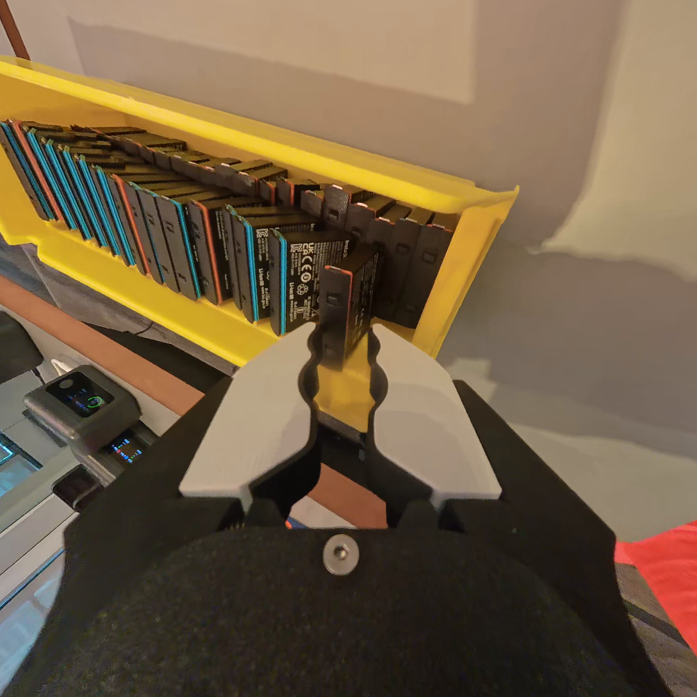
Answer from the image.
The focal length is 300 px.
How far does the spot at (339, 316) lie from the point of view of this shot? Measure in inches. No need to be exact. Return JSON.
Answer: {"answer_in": 5}
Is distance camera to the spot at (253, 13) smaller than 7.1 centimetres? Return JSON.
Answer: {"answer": false}
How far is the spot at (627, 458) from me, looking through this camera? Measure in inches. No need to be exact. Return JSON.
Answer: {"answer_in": 8}
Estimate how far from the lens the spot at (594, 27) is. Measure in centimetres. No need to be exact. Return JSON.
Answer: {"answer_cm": 11}
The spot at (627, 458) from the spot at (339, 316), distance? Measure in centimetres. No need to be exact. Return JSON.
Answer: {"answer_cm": 22}
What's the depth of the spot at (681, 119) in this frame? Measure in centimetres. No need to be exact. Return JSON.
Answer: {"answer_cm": 11}
